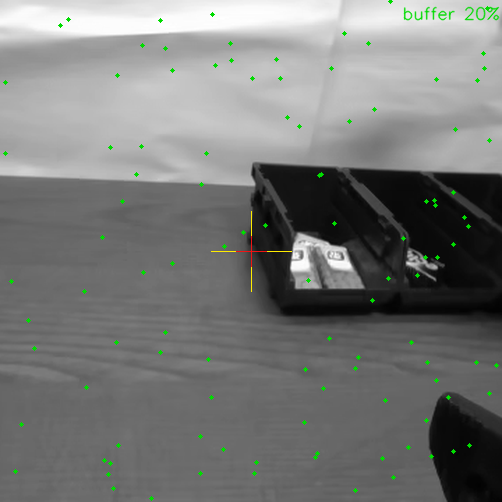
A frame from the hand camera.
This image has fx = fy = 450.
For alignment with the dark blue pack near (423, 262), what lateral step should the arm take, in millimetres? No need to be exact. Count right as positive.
+193
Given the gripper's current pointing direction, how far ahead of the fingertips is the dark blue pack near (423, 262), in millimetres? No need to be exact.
332
